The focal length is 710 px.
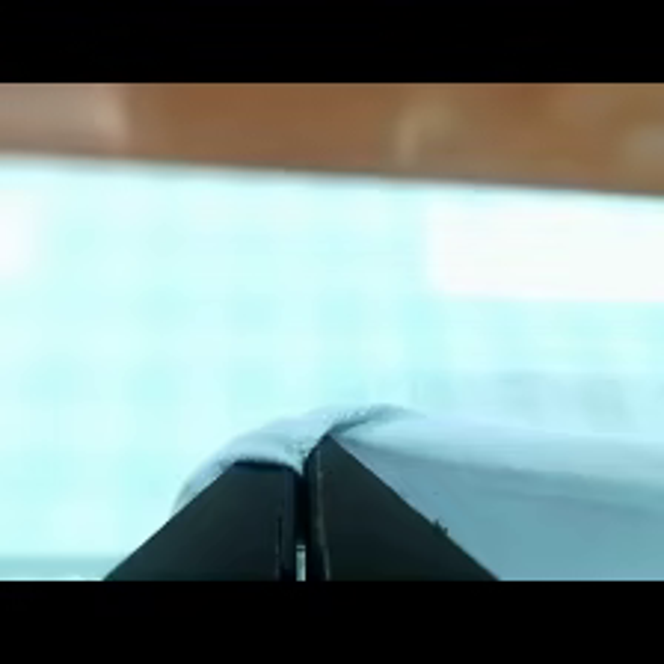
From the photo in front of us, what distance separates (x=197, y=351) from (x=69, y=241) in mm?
153

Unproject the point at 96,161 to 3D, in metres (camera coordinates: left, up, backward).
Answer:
(0.199, 0.170, -0.664)

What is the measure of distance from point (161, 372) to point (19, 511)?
0.146 m

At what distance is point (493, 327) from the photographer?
2.135 ft

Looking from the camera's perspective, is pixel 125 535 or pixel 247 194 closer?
pixel 125 535

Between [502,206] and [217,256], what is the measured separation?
0.953 feet

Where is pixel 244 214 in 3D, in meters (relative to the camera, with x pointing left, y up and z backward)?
(0.060, 0.119, -0.659)

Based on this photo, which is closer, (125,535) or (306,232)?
(125,535)

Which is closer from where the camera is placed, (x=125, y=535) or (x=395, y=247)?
(x=125, y=535)

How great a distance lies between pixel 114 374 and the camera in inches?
22.16

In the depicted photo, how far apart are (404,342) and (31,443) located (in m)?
0.316

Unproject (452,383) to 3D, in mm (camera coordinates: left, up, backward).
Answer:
(-121, -34, -604)

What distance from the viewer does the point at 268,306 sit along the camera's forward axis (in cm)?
61.5

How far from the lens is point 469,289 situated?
67.2cm

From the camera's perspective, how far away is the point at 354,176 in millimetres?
701

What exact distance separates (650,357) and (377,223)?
0.911ft

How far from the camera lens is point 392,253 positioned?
0.662 meters

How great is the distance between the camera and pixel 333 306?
0.625 metres

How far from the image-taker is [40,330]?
572 mm

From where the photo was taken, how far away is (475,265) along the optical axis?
0.672 m

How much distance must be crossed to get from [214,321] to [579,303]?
1.134ft
